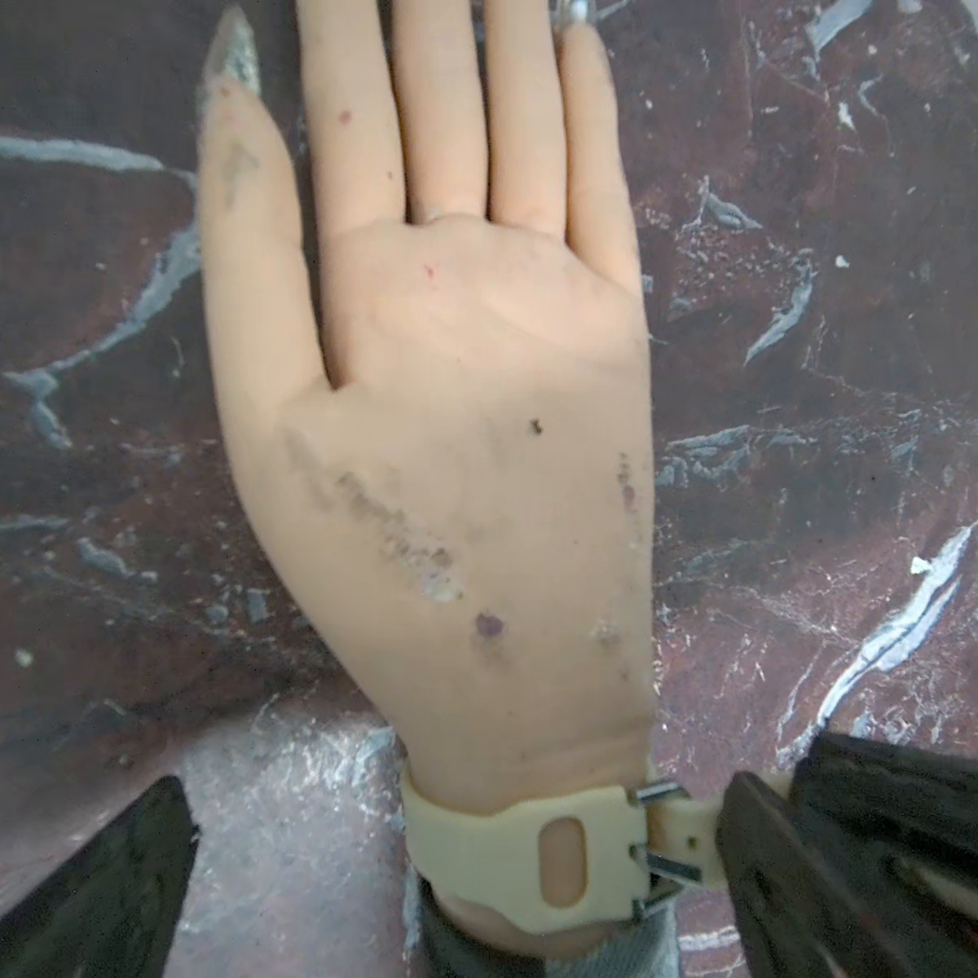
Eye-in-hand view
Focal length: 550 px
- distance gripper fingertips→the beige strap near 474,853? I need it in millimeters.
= 9
